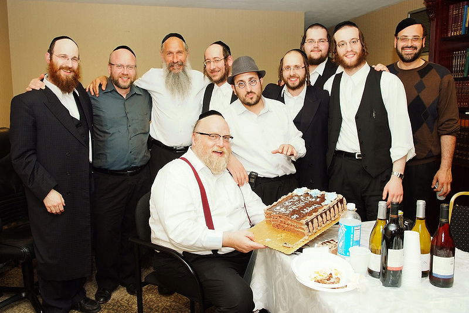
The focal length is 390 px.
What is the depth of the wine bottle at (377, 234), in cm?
151.6
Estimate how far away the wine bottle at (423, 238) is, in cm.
152.2
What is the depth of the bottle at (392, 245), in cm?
143.8
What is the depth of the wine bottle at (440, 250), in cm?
143.6
